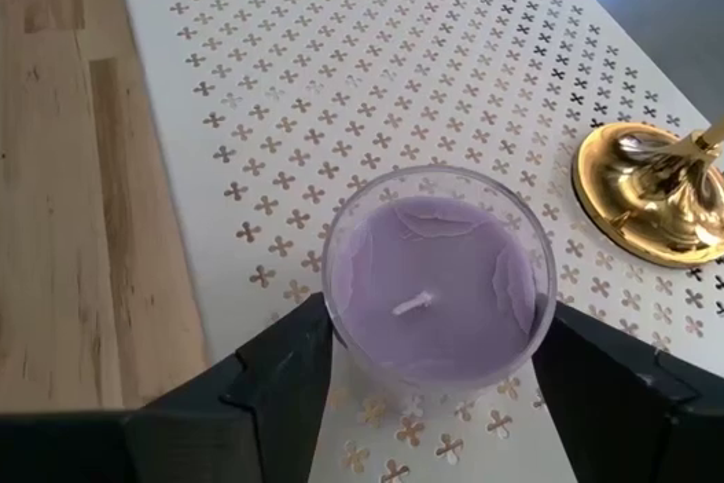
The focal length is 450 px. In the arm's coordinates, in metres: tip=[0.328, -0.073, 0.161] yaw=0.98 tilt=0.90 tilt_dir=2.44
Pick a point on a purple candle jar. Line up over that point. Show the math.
Purple candle jar: at (438, 293)
Spot straight below the gripper: (439, 311)
Gap right in the image ≈ -0.003 m
Gap up in the image ≈ 0.001 m
Image right, in the arm's axes = (cos(yaw), sin(yaw)) = (cos(0.98), sin(0.98)) = (0.557, 0.830)
Image up, in the arm's axes = (-sin(yaw), cos(yaw)) = (-0.830, 0.557)
Move = gap right × image right + gap up × image up = -0.003 × (0.557, 0.830) + 0.001 × (-0.830, 0.557) = (-0.003, -0.002) m
Target = tip + move = (0.328, -0.073) + (-0.003, -0.002) = (0.325, -0.075) m
Length of the move = √((-0.003)² + (-0.002)²) = 0.004 m
Already lined up (within 0.02 m)? 0.004 < 0.02, so yes
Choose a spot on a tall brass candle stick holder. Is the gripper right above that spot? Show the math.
Tall brass candle stick holder: at (665, 187)
Spot straight below the gripper: (439, 311)
Gap right in the image ≈ 0.091 m
Gap up in the image ≈ 0.058 m
Image right, in the arm's axes = (cos(yaw), sin(yaw)) = (cos(0.98), sin(0.98)) = (0.557, 0.830)
Image up, in the arm's axes = (-sin(yaw), cos(yaw)) = (-0.830, 0.557)
Move = gap right × image right + gap up × image up = 0.091 × (0.557, 0.830) + 0.058 × (-0.830, 0.557) = (0.003, 0.108) m
Target = tip + move = (0.328, -0.073) + (0.003, 0.108) = (0.331, 0.035) m
Length of the move = √(0.003² + 0.108²) = 0.108 m
Lined up (within 0.02 m)? 0.108 ≥ 0.02, so no
